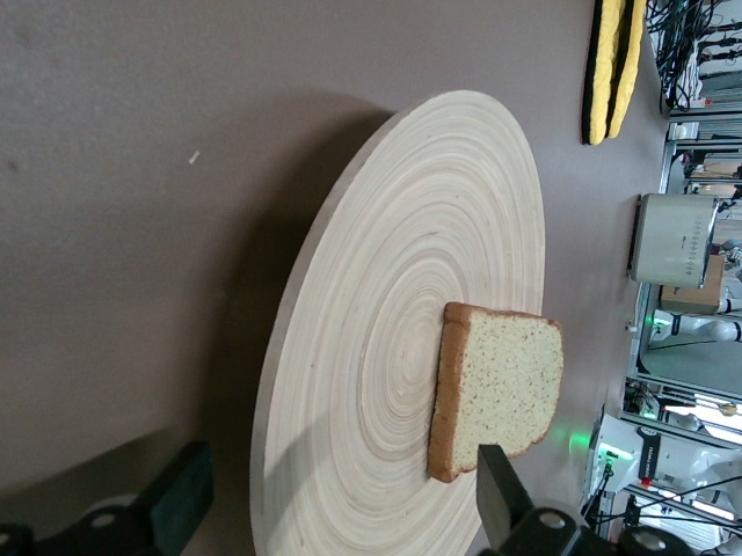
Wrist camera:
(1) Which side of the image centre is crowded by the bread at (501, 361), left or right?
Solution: Right.
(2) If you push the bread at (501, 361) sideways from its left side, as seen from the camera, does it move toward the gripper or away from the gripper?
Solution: Away from the gripper.
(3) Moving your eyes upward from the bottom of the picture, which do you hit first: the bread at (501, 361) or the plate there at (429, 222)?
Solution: The bread.
